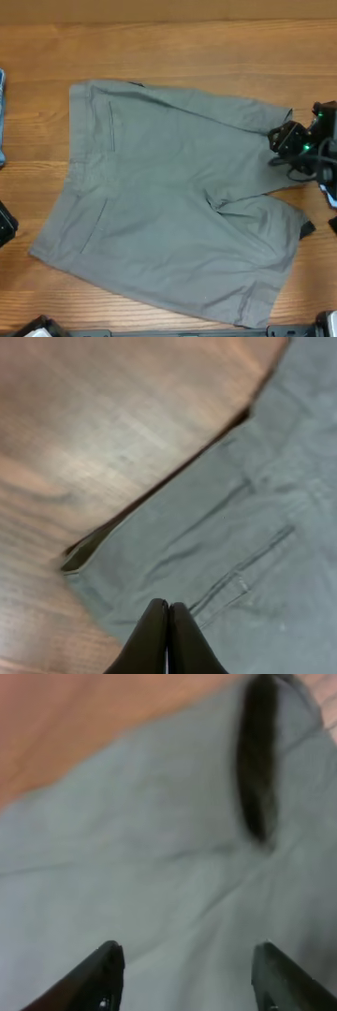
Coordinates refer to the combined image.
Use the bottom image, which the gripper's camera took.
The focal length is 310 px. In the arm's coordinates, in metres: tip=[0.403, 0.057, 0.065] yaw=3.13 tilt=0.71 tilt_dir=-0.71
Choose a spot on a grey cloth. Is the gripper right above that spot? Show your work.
Grey cloth: pixel (170, 865)
Where the gripper would land: (271, 912)
Gap right in the picture ≈ -0.066 m
Gap up in the picture ≈ 0.022 m
Picture right, in the arm's axes = (cos(yaw), sin(yaw)) = (cos(3.13), sin(3.13)) = (-1.000, 0.012)
Picture up, in the arm's axes = (-sin(yaw), cos(yaw)) = (-0.012, -1.000)
Move = gap right × picture right + gap up × picture up = -0.066 × (-1.000, 0.012) + 0.022 × (-0.012, -1.000) = (0.066, -0.023) m
Target = tip + move = (0.403, 0.057) + (0.066, -0.023) = (0.469, 0.034) m
Length of the move = √(0.066² + (-0.023)²) = 0.070 m
Lined up (within 0.02 m)? 0.070 ≥ 0.02, so no
